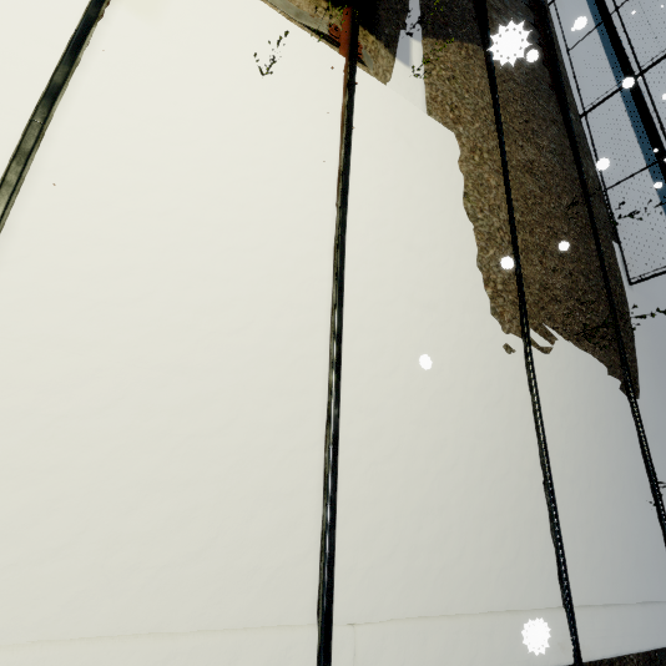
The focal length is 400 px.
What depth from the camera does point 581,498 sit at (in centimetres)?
404

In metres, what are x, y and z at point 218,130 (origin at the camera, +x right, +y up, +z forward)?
(-0.88, 1.56, 3.02)

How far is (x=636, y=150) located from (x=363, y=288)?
12.2 m

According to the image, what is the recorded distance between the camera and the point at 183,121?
2866 mm

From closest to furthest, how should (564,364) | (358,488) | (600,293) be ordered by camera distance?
(358,488) → (564,364) → (600,293)

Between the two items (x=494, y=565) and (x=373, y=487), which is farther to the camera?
(x=494, y=565)

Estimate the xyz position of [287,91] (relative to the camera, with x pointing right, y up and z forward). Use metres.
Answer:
(-0.42, 2.20, 3.58)

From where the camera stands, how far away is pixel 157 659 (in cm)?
186

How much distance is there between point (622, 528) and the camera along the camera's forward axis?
14.0ft

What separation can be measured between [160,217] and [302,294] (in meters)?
1.09

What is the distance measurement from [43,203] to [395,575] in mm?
3143

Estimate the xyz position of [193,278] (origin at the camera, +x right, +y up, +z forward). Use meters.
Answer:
(-0.90, 0.35, 2.54)

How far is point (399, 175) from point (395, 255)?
101 cm

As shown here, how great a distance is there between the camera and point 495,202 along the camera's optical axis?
4851 mm

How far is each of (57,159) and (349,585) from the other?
3112 mm

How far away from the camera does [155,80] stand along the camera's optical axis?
2.85m

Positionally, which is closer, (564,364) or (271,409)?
(271,409)

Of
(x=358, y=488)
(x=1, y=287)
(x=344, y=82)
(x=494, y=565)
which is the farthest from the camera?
(x=344, y=82)

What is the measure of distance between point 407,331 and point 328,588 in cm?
198

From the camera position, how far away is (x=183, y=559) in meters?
2.05

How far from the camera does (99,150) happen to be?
2.47m

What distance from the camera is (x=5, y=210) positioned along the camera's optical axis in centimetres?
200
